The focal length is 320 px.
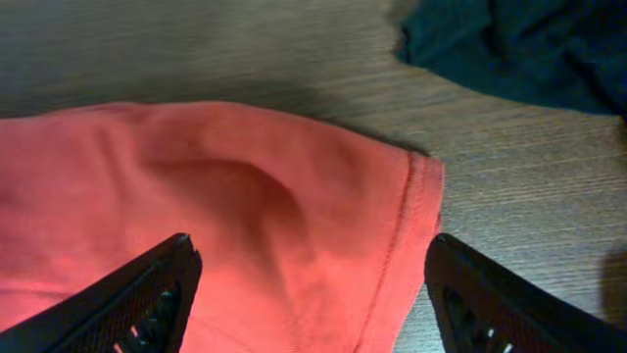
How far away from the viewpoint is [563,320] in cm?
5.4

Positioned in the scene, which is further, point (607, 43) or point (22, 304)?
point (22, 304)

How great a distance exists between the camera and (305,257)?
14.3cm

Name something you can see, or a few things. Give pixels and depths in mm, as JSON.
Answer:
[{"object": "black garment", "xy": [519, 44], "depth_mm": 136}, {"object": "shirt", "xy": [245, 196], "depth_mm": 147}]

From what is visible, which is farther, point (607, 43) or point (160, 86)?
point (160, 86)

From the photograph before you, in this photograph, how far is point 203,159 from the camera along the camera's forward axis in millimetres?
148

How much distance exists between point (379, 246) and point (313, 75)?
0.086 m

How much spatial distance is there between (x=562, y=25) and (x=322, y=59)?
10.2 centimetres

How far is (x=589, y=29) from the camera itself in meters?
0.128

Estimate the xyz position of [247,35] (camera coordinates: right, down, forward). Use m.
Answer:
(-0.032, -0.070, 0.160)

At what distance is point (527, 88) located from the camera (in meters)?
0.139

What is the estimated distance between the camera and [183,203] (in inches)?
5.90

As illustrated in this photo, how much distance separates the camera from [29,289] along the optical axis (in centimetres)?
16.4

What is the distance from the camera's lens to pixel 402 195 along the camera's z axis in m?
0.135

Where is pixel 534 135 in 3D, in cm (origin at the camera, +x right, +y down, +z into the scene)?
(10.1, -1.8, 14.3)

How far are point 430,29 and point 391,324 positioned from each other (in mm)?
133
